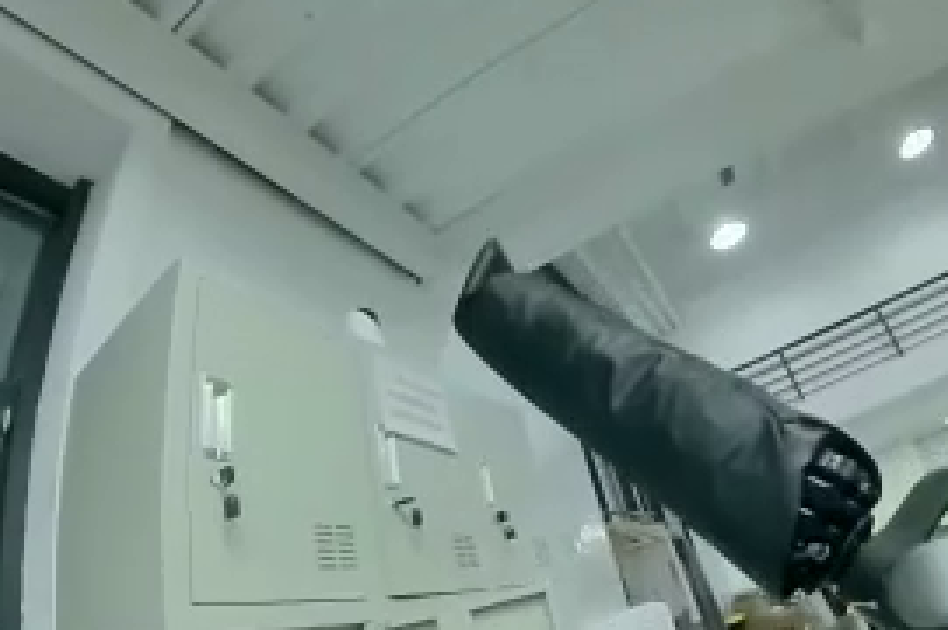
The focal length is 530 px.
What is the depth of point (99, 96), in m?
0.970
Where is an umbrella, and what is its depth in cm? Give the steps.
Pixel: (652, 411)
Edge pixels: (627, 481), (695, 358)
Size in the image = √((695 − 627)² + (481 − 358)²) = 141 px
Actual size ≈ 5.5 cm
Depth = focal length × actual size ÷ size in the image = 530 × 5.5 ÷ 141 = 20.7 cm
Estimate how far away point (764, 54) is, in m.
1.697
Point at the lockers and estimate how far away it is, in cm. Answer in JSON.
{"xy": [285, 523], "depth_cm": 60.4}
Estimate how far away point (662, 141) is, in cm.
185.3
